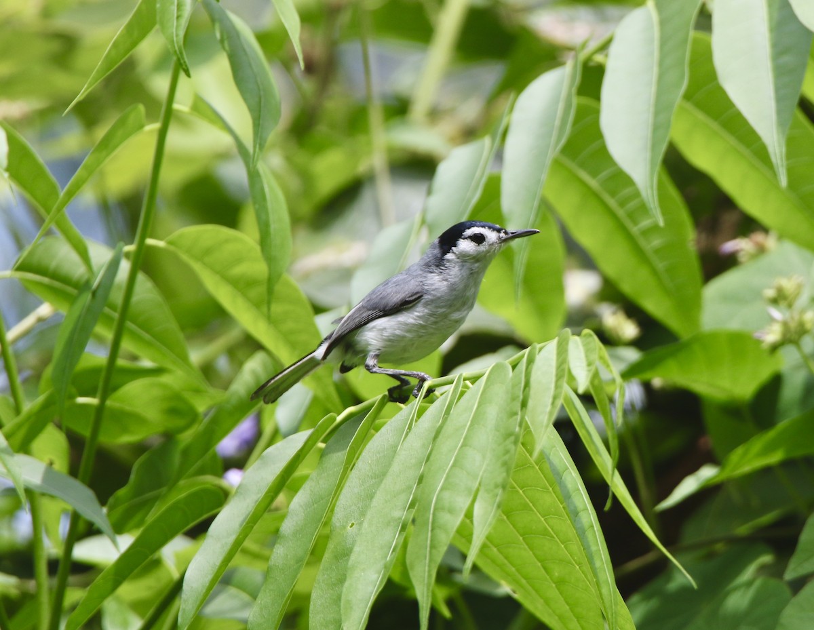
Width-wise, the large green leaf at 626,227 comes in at 3.7 cm.
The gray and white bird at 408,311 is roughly 3.5 cm across.
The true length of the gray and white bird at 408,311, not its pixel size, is 10.3 cm.
